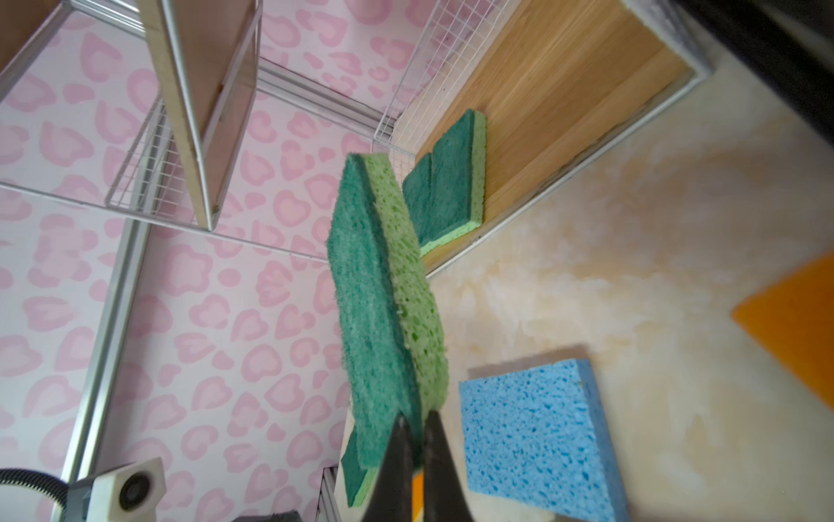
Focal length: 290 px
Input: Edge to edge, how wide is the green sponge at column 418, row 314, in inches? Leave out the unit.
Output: 0.5
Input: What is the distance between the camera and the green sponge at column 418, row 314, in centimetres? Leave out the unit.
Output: 9.8
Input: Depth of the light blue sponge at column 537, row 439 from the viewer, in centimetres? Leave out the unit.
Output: 18.8
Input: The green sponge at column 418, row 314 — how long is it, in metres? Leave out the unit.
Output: 0.099
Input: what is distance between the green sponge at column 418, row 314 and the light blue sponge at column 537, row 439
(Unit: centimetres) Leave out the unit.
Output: 14.9
